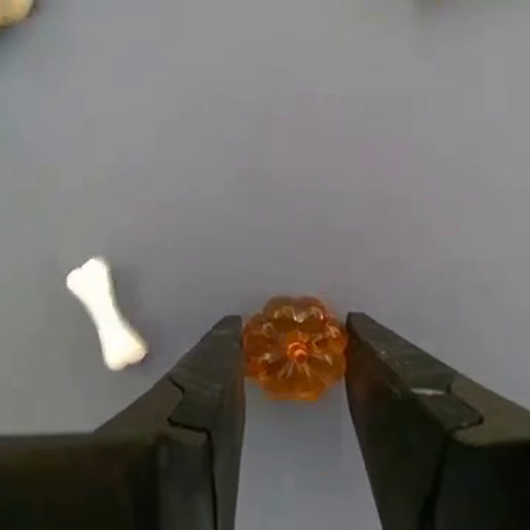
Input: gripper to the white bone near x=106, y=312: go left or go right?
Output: That's left.
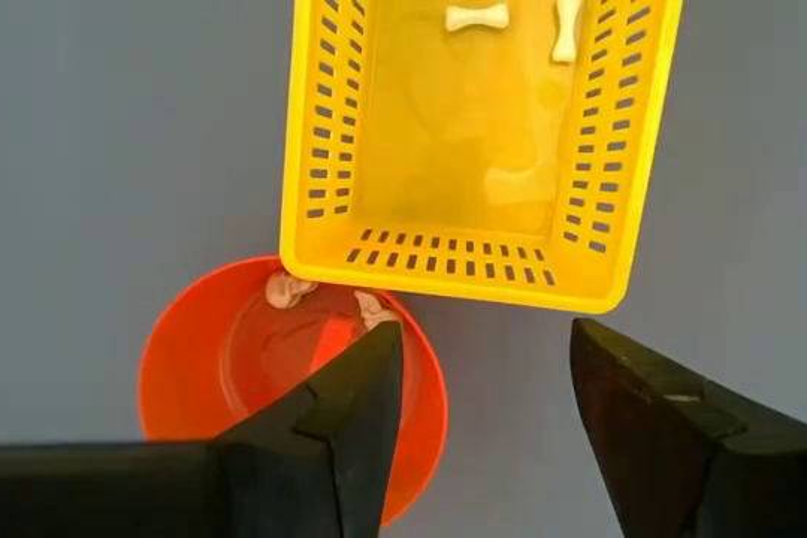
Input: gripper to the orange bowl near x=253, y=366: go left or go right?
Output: That's left.
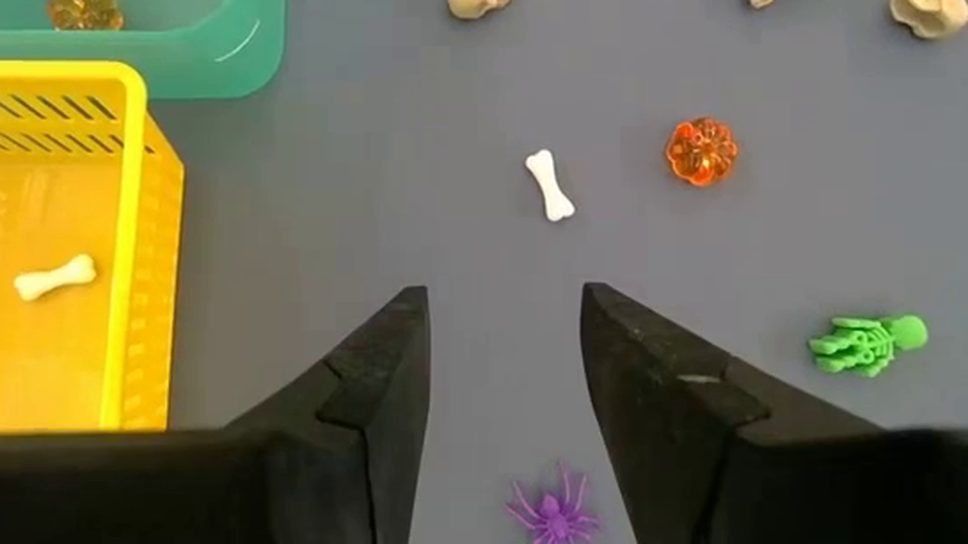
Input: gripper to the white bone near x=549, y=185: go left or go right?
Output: That's right.
